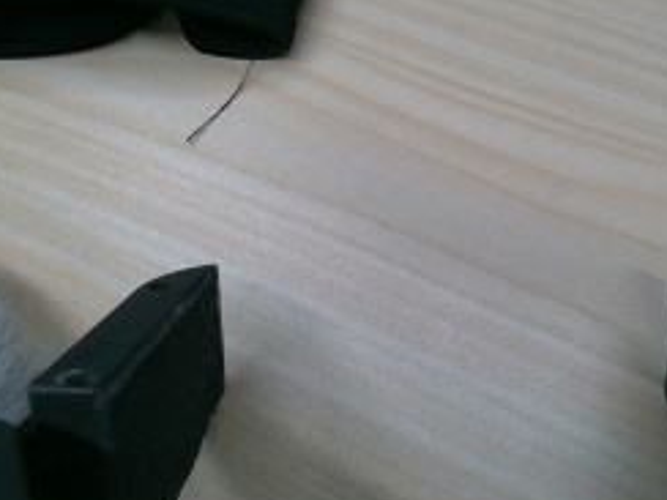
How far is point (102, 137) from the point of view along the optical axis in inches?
5.46

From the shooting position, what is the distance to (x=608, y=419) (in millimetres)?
99

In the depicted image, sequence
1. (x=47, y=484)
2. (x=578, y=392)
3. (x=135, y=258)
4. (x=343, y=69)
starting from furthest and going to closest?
(x=343, y=69), (x=135, y=258), (x=578, y=392), (x=47, y=484)

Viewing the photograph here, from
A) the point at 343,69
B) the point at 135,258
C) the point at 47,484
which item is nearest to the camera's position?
the point at 47,484

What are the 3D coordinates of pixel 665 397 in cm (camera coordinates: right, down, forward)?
(5.9, 2.6, 10.0)

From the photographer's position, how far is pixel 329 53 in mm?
146

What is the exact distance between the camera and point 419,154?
0.130 m

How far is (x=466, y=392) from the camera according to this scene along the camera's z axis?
0.104 meters

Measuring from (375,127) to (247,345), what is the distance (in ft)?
0.187

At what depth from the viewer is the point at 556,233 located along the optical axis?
0.385ft

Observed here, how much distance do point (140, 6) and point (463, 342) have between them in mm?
114

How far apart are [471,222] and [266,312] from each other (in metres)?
0.045

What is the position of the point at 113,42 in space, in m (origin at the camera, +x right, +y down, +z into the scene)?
(-0.054, -0.052, 0.154)

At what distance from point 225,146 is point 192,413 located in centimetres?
6.9

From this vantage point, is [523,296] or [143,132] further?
[143,132]

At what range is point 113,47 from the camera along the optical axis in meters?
0.153

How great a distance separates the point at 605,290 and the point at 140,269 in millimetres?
91

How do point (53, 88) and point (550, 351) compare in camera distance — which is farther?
point (53, 88)

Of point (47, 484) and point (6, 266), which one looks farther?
point (6, 266)

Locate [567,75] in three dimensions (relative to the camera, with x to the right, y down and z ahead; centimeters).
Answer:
(5.6, -4.2, 13.8)

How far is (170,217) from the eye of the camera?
127 millimetres

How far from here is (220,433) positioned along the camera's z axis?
0.104 metres

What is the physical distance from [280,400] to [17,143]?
8.6 cm
